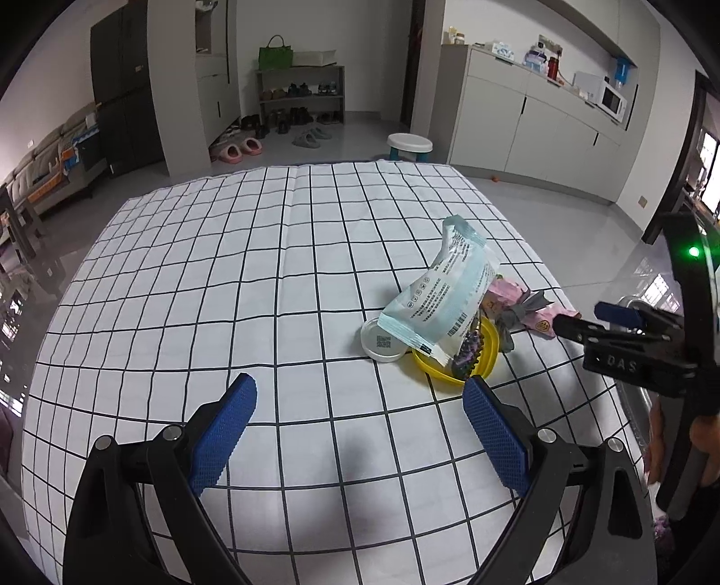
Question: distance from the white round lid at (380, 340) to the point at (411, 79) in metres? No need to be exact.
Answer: 2.80 meters.

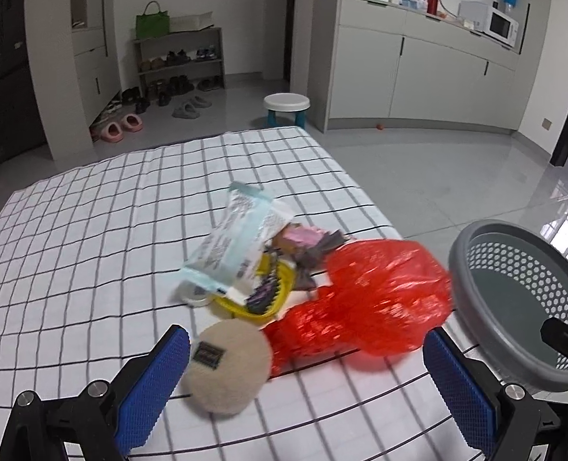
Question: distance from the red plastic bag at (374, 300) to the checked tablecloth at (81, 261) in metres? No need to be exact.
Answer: 0.34 meters.

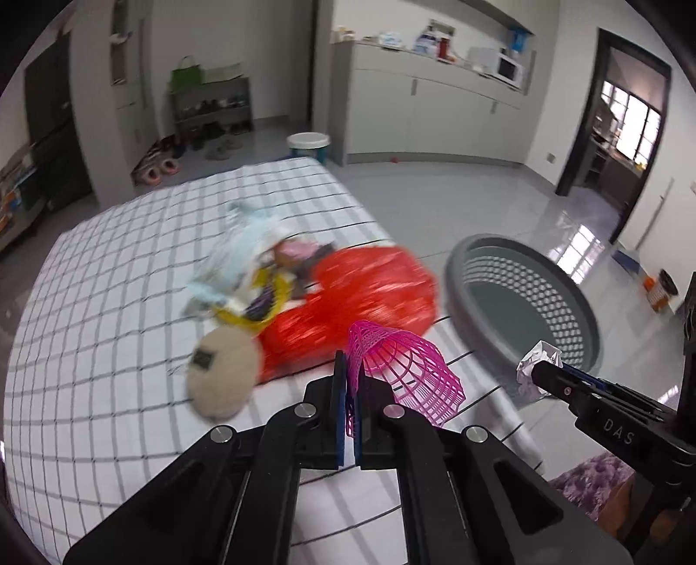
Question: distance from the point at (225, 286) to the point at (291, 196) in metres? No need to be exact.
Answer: 0.24 meters.

